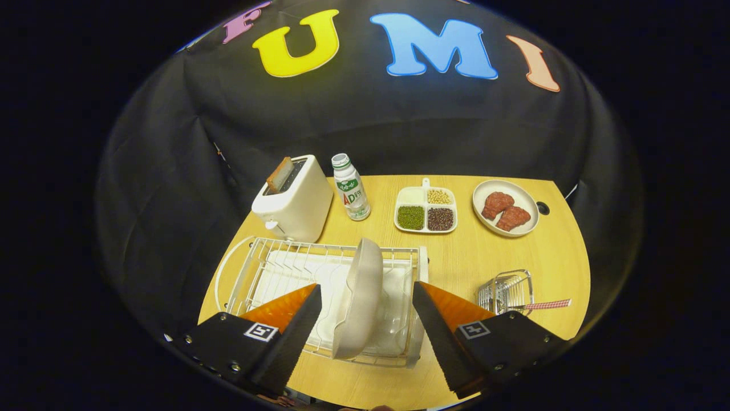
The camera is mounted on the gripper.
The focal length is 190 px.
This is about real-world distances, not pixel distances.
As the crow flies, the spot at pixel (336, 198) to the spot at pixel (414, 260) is 33.5 centimetres.
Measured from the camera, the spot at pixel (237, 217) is 83.8 centimetres away.
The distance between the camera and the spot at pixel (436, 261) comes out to 37.5 centimetres.
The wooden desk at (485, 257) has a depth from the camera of 35.3 centimetres.
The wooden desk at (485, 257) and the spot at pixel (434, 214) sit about 17.6 centimetres from each other.
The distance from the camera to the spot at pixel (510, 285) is 25.8 centimetres.
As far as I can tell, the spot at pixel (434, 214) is 45.1 centimetres from the camera.
